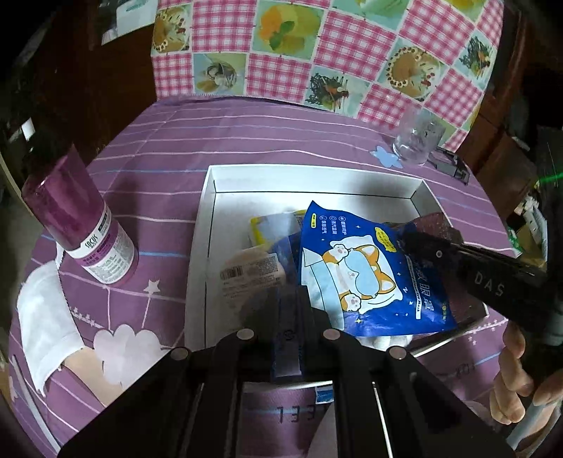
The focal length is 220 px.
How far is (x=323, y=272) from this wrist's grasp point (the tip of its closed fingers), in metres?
0.03

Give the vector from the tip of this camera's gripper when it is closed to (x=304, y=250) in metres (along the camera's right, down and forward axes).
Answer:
(0.012, -0.025, 0.012)

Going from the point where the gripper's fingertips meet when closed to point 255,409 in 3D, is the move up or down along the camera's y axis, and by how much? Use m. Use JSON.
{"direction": "down", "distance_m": 0.092}

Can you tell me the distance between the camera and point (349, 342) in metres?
0.07

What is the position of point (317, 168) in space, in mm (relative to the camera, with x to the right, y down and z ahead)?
(33, -72, 218)

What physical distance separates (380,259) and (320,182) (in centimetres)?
12.5

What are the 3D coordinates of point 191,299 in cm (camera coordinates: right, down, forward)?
(-6.3, 4.2, 13.0)

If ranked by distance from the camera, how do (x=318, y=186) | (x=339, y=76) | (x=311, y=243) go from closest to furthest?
(x=311, y=243) < (x=318, y=186) < (x=339, y=76)

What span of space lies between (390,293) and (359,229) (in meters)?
0.06

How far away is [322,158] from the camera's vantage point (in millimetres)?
298

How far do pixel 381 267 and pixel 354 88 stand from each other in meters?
0.39

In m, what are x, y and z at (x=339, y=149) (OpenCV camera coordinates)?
(0.085, -0.139, 0.319)

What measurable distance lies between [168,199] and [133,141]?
0.21 metres

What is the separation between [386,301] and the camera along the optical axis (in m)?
0.12

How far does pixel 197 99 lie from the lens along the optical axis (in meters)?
0.38

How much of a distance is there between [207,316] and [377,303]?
12.6 centimetres

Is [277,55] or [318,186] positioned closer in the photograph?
[318,186]

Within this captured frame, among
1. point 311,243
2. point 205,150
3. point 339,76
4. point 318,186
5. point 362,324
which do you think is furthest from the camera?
point 339,76

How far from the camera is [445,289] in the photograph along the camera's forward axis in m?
0.13

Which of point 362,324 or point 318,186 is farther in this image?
point 318,186

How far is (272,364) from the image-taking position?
0.07 metres

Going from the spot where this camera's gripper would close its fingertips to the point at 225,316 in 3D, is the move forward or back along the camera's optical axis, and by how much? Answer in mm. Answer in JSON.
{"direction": "forward", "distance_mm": 28}

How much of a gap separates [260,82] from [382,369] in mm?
481

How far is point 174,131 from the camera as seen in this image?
0.32 meters

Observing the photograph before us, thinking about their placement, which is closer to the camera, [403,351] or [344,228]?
[403,351]

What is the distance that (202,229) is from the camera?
0.17m

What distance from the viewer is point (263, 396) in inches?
4.98
